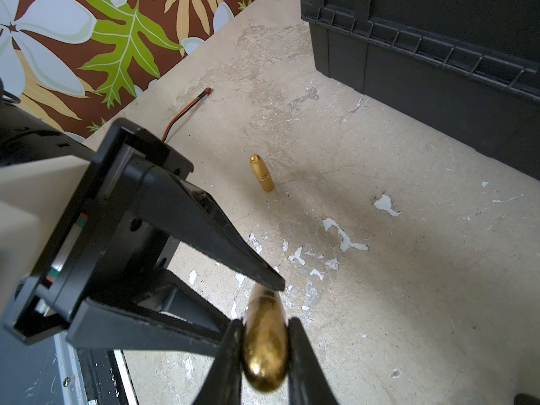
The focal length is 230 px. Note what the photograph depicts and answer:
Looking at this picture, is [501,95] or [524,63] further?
[501,95]

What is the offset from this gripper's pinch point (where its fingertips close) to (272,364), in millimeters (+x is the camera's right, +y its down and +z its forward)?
(4, -5, -26)

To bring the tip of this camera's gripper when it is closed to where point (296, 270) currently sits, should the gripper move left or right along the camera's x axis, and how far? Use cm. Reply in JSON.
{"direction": "right", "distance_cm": 3.6}

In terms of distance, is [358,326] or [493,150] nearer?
[358,326]

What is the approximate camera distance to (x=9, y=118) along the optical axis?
4.55 inches

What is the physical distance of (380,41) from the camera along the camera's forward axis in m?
0.272

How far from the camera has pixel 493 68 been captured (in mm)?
216

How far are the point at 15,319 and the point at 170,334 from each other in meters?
0.064

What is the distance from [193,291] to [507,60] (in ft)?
1.031

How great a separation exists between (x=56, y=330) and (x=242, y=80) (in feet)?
1.536

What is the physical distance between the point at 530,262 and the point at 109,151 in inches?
14.62

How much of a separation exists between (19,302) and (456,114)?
403 mm

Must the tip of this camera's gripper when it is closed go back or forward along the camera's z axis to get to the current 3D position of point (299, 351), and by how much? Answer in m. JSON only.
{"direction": "back", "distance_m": 0.021}

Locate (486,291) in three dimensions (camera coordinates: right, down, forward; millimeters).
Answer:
(219, 83, 237)

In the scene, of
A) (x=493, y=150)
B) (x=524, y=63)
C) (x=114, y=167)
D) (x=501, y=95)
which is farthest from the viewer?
(x=493, y=150)

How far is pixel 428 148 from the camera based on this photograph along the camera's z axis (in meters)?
0.313

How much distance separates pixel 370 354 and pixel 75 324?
0.255 m

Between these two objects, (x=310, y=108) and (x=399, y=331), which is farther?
(x=310, y=108)

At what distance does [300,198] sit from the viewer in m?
0.328

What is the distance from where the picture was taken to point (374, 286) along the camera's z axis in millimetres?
262

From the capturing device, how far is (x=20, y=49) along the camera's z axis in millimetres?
406

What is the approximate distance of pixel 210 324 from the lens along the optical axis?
0.129 m

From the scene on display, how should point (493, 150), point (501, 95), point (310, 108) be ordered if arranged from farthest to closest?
point (310, 108)
point (493, 150)
point (501, 95)

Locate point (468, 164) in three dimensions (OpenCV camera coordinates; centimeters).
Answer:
(24.7, -4.5, 29.2)

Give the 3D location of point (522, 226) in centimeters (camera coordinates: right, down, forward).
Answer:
(27.0, 2.4, 25.3)

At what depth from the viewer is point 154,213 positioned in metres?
0.098

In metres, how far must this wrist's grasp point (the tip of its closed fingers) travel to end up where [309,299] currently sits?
0.193
